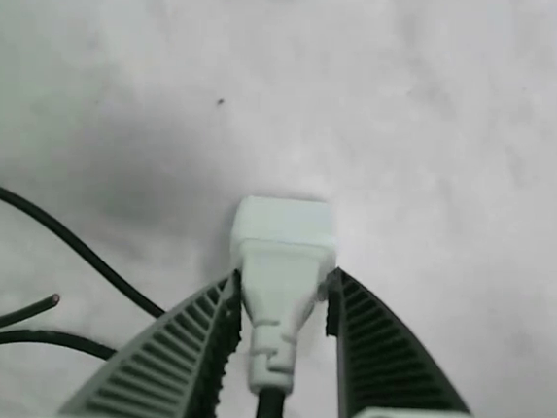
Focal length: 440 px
Which one is closer up, the surface at x=529, y=363 or the surface at x=436, y=383?
the surface at x=436, y=383
Is the surface at x=378, y=416 or is the surface at x=469, y=218 the farther one from the camera?
the surface at x=469, y=218
Determine the distance from the surface at x=429, y=242 to the surface at x=529, y=363.
0.078 m
Tell me the distance from the camera to the surface at x=429, y=242.
0.167 m
Which is the closer of the two, the surface at x=377, y=369 or the surface at x=310, y=156?
the surface at x=377, y=369
